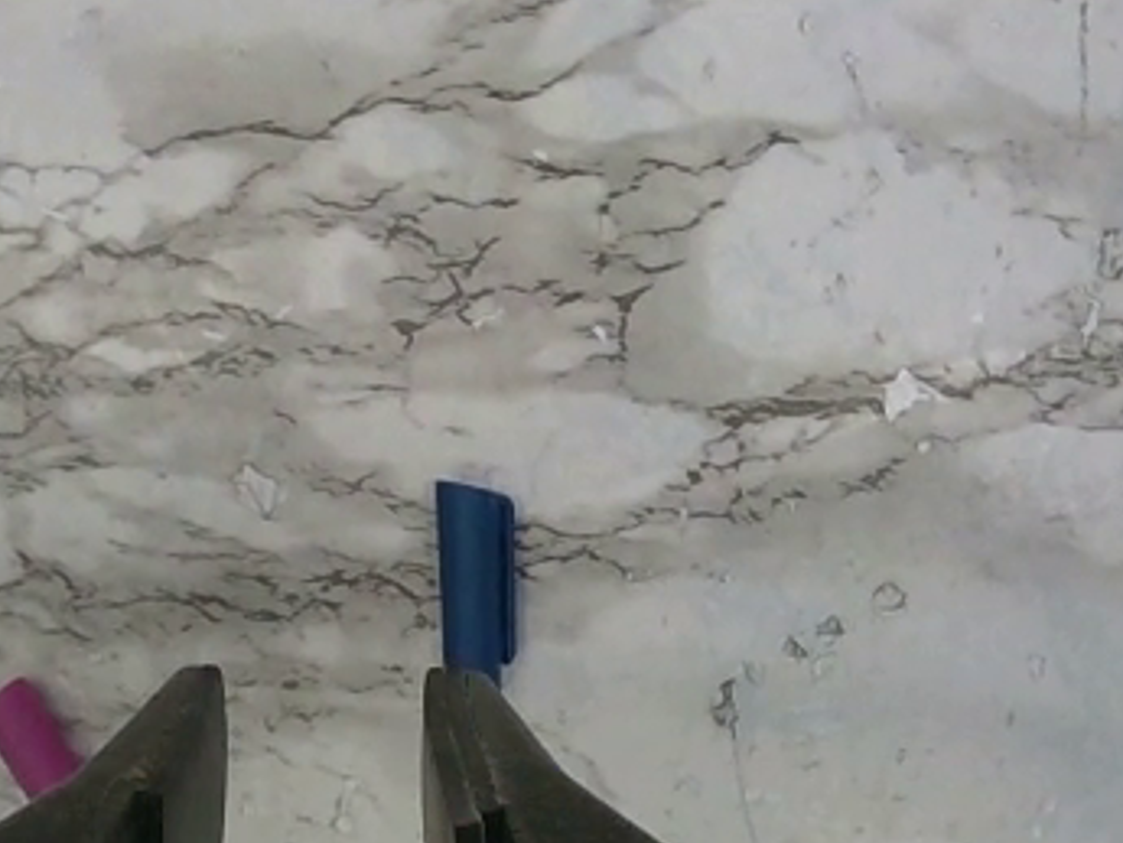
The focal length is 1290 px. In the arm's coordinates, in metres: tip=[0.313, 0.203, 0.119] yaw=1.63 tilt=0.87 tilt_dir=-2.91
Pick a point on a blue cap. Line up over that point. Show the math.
Blue cap: pixel (476, 522)
Where the gripper would land: (440, 620)
Offset right in the picture: about 0.007 m
Offset up in the picture: about 0.019 m
Picture right, in the arm's axes = (cos(yaw), sin(yaw)) = (cos(1.63), sin(1.63)) = (-0.059, 0.998)
Picture up, in the arm's axes = (-sin(yaw), cos(yaw)) = (-0.998, -0.059)
Move = offset right * picture right + offset up * picture up = 0.007 * (-0.059, 0.998) + 0.019 * (-0.998, -0.059) = (-0.019, 0.006) m
New position = tip + move = (0.313, 0.203) + (-0.019, 0.006) = (0.294, 0.209) m
Length of the move = sqrt((-0.019)^2 + 0.006^2) = 0.01992 m
Already lined up (within 0.02 m)? 0.01992 < 0.02, so yes
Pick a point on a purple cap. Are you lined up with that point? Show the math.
Purple cap: pixel (27, 733)
Where the gripper would land: (440, 620)
Offset right in the picture: about -0.084 m
Offset up in the picture: about -0.024 m
Picture right, in the arm's axes = (cos(yaw), sin(yaw)) = (cos(1.63), sin(1.63)) = (-0.059, 0.998)
Picture up, in the arm's axes = (-sin(yaw), cos(yaw)) = (-0.998, -0.059)
Move = offset right * picture right + offset up * picture up = -0.084 * (-0.059, 0.998) + (-0.024) * (-0.998, -0.059) = (0.029, -0.082) m
New position = tip + move = (0.313, 0.203) + (0.029, -0.082) = (0.342, 0.121) m
Length of the move = sqrt(0.029^2 + (-0.082)^2) = 0.087 m
Lined up (within 0.02 m)? 0.087 >= 0.02, so no
